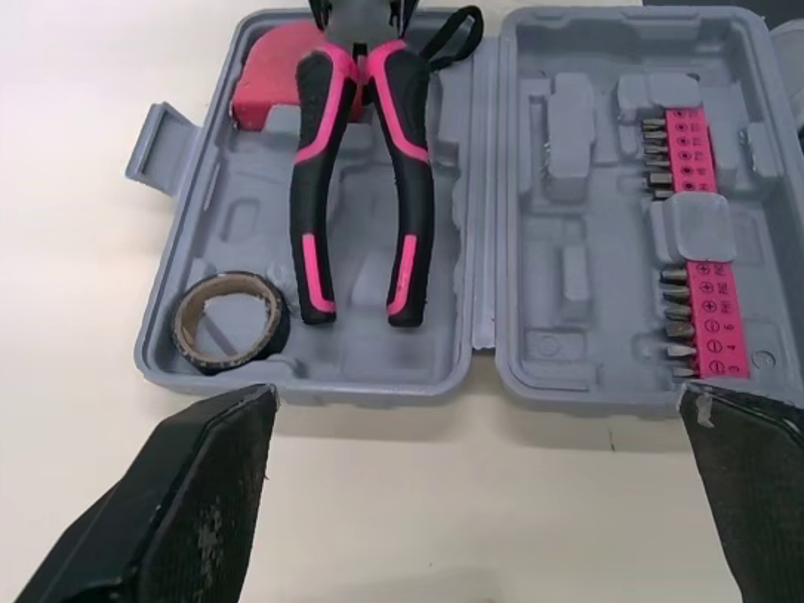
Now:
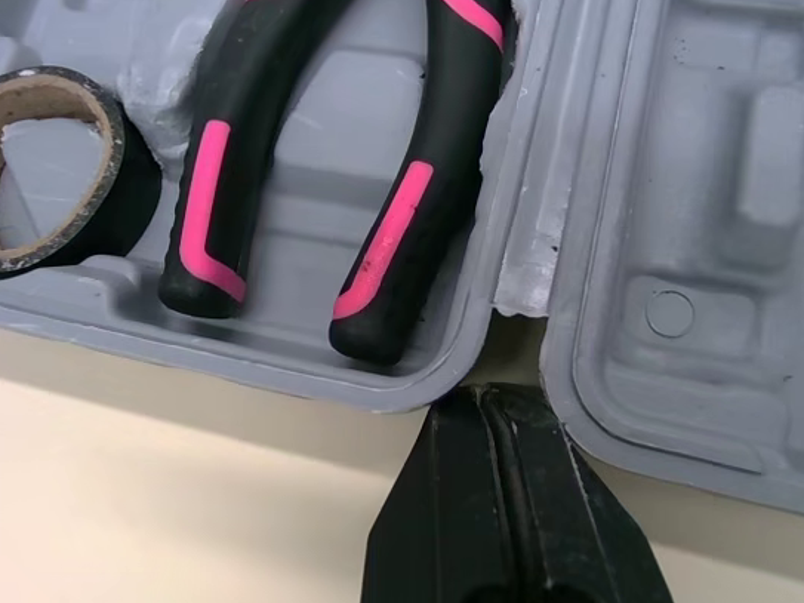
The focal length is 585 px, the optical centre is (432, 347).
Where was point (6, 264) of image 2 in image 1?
[232, 363]
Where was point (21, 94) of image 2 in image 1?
[217, 284]
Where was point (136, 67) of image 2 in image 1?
[281, 266]
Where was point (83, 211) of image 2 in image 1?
[268, 333]
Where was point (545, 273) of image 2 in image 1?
[491, 329]
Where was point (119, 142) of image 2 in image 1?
[278, 300]
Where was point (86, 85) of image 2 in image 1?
[255, 276]
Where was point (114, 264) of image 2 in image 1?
[282, 356]
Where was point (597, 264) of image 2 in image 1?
[511, 323]
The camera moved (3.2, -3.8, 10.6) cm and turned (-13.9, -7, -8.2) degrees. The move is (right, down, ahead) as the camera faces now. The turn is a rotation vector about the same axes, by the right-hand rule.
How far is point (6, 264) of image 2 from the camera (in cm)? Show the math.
Same point in image 1: (232, 363)
Lens distortion: small
Without the rotation = (232, 363) rotated by (13.9, 7, 8.2) degrees = (315, 197)
Parallax in x = 315 - 6 = 309 px
Pixels from centre = 315 - 432 = -117 px
Depth = (focal length × move right - pixels from centre × move ahead) / parallax = (585 × 3.2 - (-117) × 10.6) / 309 = (1872 - (-1240.2)) / 309 = 3112.2 / 309 = 10.1 cm
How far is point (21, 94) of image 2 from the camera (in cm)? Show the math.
Same point in image 1: (217, 284)
Lens distortion: too large to triangulate
Estimated depth ≈ 11.0 cm
